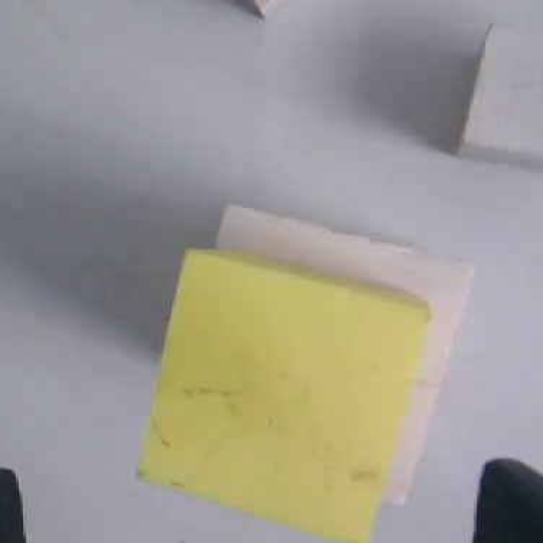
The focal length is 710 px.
Ignore everything else; how wide is the yellow cube at pixel x=289, y=371? 59 millimetres
Which of the yellow cube at pixel x=289, y=371 or the small wood cube at pixel x=533, y=100 is the shorter distance from the camera? the yellow cube
